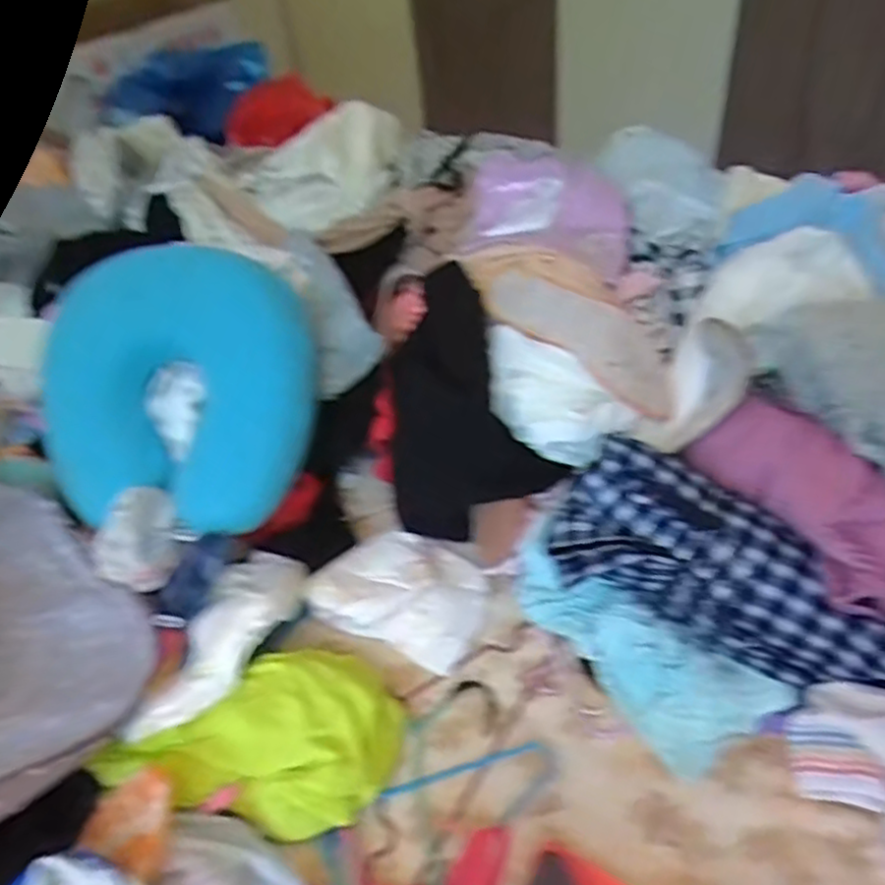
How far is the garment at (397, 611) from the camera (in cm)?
70.1
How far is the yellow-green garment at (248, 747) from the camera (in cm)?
59.2
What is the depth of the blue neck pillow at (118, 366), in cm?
73.9
